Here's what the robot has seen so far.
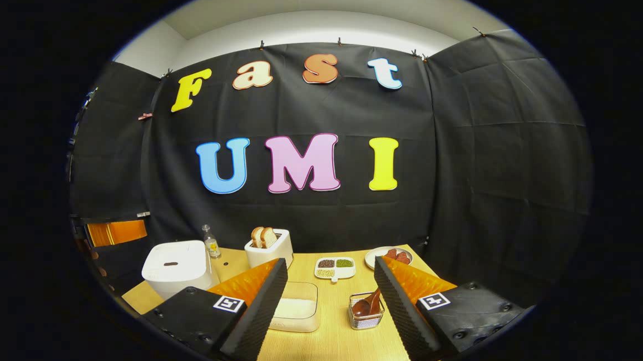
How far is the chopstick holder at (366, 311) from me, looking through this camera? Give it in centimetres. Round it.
approx. 30 centimeters
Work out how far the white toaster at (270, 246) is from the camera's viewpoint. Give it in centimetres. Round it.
approx. 58 centimeters
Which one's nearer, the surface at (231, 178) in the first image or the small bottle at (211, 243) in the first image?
the small bottle at (211, 243) in the first image
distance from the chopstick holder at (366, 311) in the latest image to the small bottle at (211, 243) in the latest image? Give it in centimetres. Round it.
approx. 71 centimeters
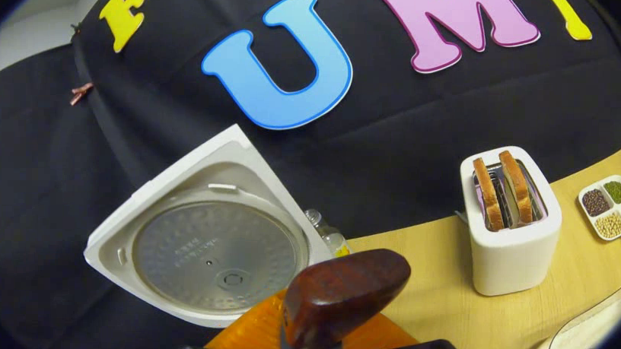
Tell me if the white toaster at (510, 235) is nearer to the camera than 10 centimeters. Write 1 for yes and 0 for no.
0
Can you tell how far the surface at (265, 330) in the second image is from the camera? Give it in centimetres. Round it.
approx. 8 centimeters
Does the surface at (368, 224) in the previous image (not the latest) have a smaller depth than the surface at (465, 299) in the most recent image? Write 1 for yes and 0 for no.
0
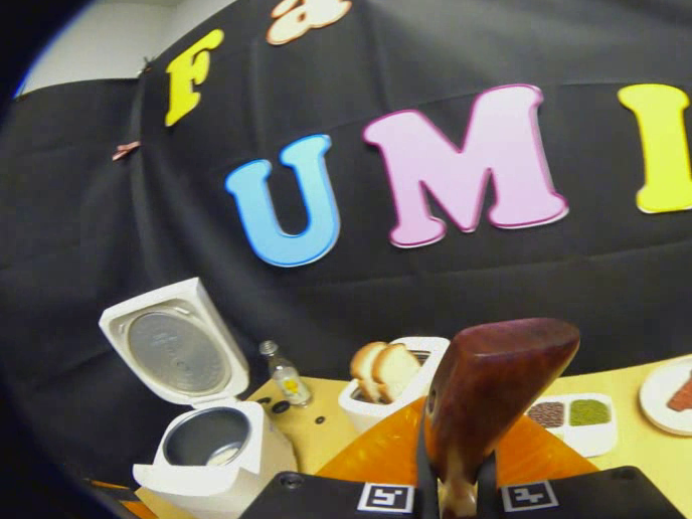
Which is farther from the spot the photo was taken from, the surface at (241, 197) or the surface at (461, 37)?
the surface at (241, 197)
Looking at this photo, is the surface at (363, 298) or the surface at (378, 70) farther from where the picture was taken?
the surface at (363, 298)
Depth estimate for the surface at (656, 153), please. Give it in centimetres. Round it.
approx. 36 centimeters
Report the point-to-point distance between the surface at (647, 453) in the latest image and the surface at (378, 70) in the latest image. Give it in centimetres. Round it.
approx. 89 centimeters
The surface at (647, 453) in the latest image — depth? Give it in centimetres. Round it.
approx. 21 centimeters
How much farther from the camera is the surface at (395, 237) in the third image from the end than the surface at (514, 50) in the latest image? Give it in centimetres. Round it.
49 centimeters
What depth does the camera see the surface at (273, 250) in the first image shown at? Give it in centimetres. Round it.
approx. 55 centimeters
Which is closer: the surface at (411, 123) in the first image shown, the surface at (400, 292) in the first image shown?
the surface at (400, 292) in the first image shown
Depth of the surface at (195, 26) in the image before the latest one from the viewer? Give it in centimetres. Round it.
approx. 41 centimeters
